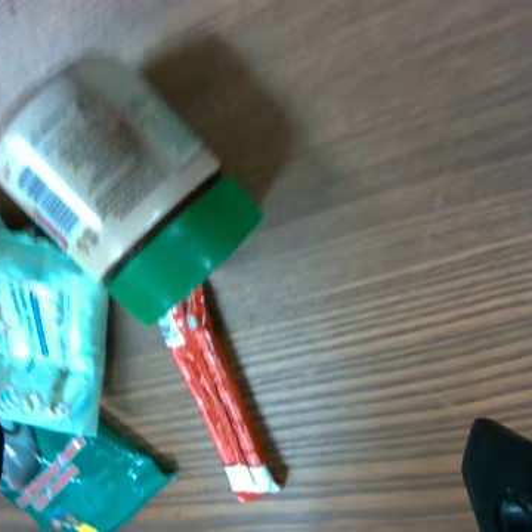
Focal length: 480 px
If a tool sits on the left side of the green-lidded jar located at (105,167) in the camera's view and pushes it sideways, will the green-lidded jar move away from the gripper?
No.
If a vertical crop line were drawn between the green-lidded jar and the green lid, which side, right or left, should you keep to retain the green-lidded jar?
Left.
